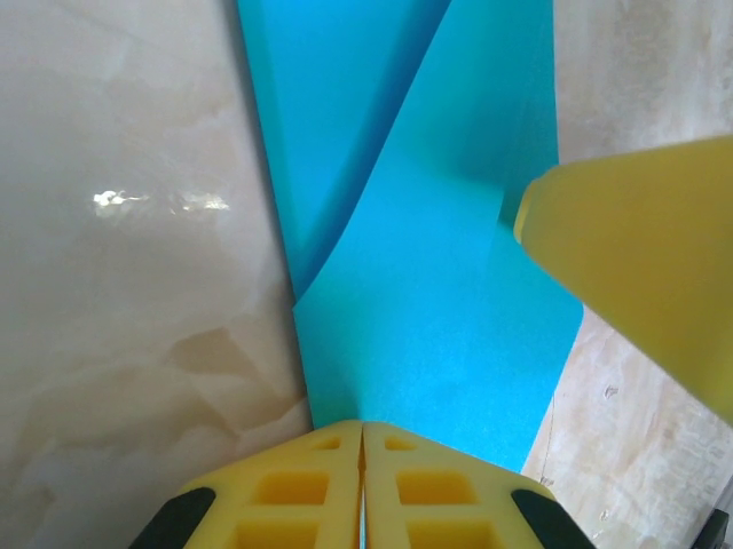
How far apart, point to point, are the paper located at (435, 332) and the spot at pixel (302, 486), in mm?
About 48 mm
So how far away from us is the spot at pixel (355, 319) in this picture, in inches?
About 3.5 in
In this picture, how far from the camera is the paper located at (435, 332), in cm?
About 10.5 cm
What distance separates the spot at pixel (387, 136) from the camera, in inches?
About 3.4 in
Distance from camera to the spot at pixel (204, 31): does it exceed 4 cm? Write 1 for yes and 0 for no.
1
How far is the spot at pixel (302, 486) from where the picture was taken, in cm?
About 7.2 cm
